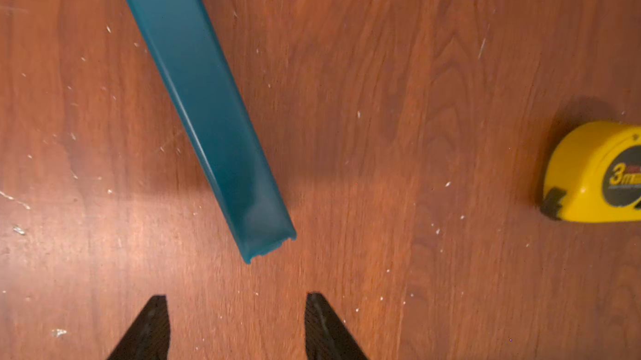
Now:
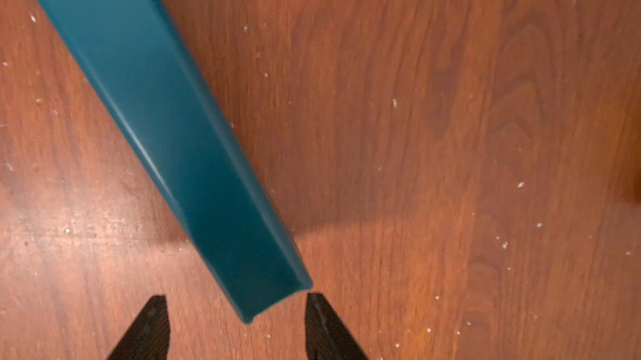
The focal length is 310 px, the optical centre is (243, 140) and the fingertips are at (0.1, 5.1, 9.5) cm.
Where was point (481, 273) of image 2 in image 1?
[420, 253]
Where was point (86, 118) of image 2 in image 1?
[136, 105]
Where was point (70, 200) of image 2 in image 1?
[115, 167]
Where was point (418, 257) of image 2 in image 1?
[373, 235]
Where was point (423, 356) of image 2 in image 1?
[377, 321]
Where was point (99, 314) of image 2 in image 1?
[124, 265]
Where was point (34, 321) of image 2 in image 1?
[71, 267]
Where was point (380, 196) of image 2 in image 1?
[346, 184]
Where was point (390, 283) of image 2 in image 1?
[352, 255]
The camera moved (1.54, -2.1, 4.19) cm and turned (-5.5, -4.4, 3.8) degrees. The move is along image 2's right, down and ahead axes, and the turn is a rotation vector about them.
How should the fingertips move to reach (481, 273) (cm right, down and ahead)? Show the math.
Same point in image 1: (420, 253)
Lens distortion: small
Corrected for the turn = (420, 253) rotated by (5.5, 4.4, -3.8) degrees = (454, 212)
Parallax in y = 212 − 273 = -61 px
Pixels from centre = 212 − 140 = 72 px
Depth = (focal length × move down − pixels from centre × move ahead) ÷ parallax = (310 × (-2.1) − 72 × 4.19) ÷ (-61) = (-651 − 301.68) ÷ (-61) = -952.68 ÷ (-61) = 15.6 cm
Right of the camera ≈ 12.0 cm
Down from the camera ≈ 6.3 cm
Offset = (right, down, depth) − fingertips = (12.0, 6.3, 15.6) − (0.1, 5.1, 9.5) = (11.9, 1.2, 6.1) cm
Would the fingertips close on that exact spot? no
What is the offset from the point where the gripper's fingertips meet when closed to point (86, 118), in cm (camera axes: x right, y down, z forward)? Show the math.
Same point in image 1: (136, 105)
Lens distortion: small
Corrected for the turn = (136, 105) rotated by (5.5, 4.4, -3.8) degrees = (158, 82)
Parallax in x = 158 − 86 = 72 px
Pixels from centre = 158 − 243 = -85 px
Depth = (focal length × move right − pixels from centre × move ahead) ÷ parallax = (310 × 1.54 − (-85) × 4.19) ÷ 72 = (477.4 − (-356.15)) ÷ 72 = 833.55 ÷ 72 = 11.6 cm
Right of the camera = (x − centre x) × depth ÷ focal length = (86 − 243) × 11.6 ÷ 310 = -5.9 cm
Down from the camera = (y − centre y) × depth ÷ focal length = (118 − 140) × 11.6 ÷ 310 = -0.8 cm
Offset = (right, down, depth) − fingertips = (-5.9, -0.8, 11.6) − (0.1, 5.1, 9.5) = (-6.0, -5.9, 2.1) cm
Would the fingertips close on that exact spot? no
